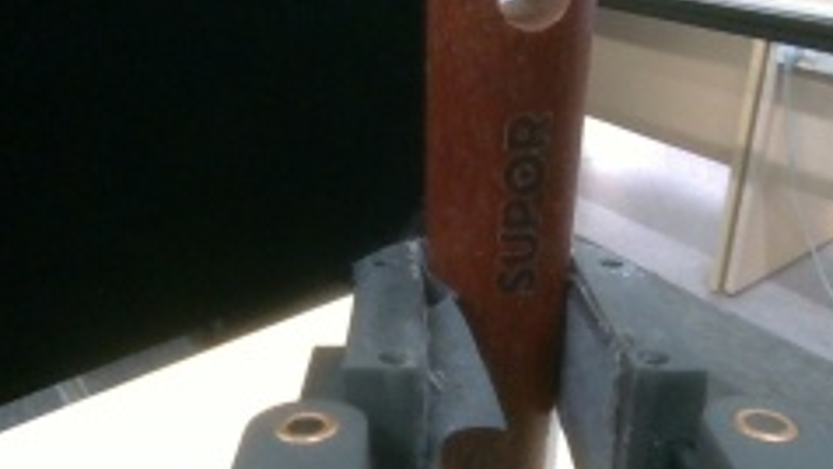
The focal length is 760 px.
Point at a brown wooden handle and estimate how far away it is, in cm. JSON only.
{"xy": [505, 50], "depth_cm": 8.1}
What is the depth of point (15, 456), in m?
0.57
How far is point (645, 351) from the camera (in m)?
0.08
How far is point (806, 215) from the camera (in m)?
2.04
